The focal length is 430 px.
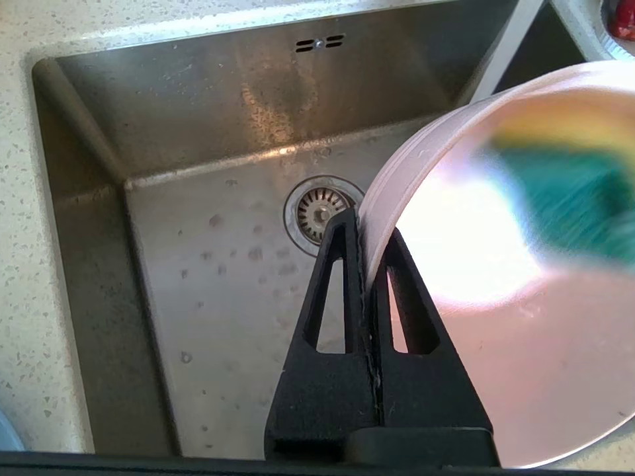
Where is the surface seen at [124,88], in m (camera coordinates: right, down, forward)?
(-0.178, -0.138, 0.395)

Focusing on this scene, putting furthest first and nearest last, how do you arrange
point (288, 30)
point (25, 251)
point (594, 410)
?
1. point (288, 30)
2. point (25, 251)
3. point (594, 410)

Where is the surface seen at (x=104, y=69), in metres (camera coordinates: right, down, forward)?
(-0.184, -0.146, 0.370)

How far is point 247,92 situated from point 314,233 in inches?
7.28

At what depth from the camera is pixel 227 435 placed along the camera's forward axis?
0.449 meters

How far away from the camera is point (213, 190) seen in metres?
0.527

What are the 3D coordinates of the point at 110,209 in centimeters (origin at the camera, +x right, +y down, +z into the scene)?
(-21.6, -3.0, 44.7)

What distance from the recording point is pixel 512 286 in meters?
0.179

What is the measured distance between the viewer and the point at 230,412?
17.96 inches

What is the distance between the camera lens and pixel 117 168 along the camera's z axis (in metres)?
0.486

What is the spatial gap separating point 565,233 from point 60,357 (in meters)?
0.289

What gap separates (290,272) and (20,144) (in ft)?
0.983

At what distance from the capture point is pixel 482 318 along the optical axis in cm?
17.7

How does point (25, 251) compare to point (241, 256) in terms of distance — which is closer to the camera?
point (25, 251)

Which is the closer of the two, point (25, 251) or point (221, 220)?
point (25, 251)

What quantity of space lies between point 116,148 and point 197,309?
196 mm

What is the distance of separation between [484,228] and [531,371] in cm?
6.0

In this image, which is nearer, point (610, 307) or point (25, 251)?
point (610, 307)

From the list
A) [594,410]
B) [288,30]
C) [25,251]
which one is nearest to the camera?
[594,410]

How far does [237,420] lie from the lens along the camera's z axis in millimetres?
455

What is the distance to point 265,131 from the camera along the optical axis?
51.6 cm

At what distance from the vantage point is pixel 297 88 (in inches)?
18.39

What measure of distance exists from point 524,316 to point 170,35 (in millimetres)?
349
